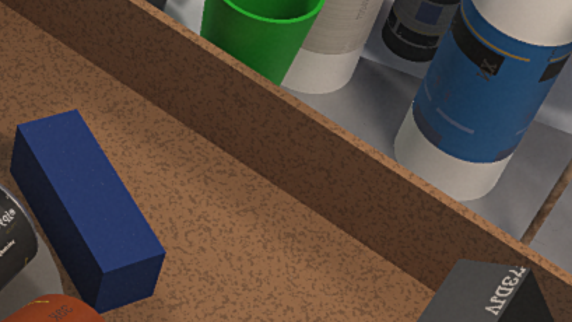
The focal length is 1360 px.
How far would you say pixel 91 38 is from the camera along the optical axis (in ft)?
3.036

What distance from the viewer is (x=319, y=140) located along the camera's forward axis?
2.832 ft

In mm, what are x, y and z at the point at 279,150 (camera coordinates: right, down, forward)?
(-5, -7, 888)

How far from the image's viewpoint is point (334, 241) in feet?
2.922

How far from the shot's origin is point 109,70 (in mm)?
934

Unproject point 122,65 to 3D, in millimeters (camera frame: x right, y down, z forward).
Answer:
(-112, -65, 924)

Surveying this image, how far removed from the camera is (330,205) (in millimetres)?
891

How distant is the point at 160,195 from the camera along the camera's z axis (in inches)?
34.56

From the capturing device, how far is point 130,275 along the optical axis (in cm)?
79.0

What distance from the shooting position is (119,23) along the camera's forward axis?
0.902m

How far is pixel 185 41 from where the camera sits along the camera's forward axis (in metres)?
0.878
